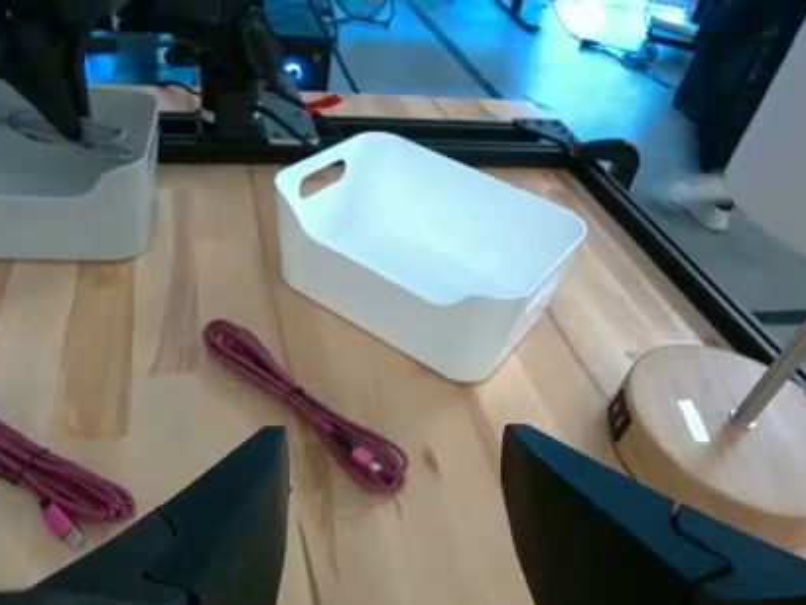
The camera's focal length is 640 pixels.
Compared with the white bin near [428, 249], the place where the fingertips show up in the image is lower.
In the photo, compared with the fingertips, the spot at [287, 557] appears lower.
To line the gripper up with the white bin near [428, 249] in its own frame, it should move 54 millimetres to the right and 52 millimetres down.
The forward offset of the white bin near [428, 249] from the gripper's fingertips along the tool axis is 431 millimetres.
